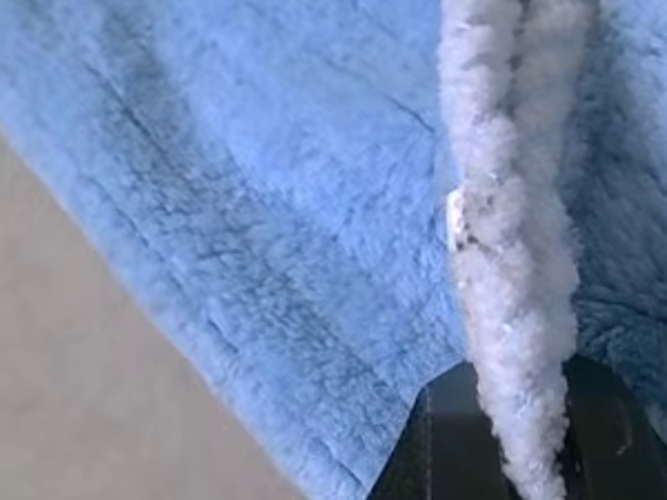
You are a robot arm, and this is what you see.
what is distance of the surface at (596, 105) to the camera
(Unit: cm) Number only.
Answer: 9.5
Of the surface at (545, 365) and the surface at (634, 198), which is a longer way from the camera?
Answer: surface at (634, 198)
depth of the surface at (387, 372)
(Unit: cm) Number only.
Answer: 10.3
Which object lies further away from the lens, the surface at (650, 132) or the surface at (456, 432)?
Answer: surface at (650, 132)
Please tell me the depth of the surface at (603, 134) as seen from the camera. (Unit: cm) Number only.
Answer: 9.4
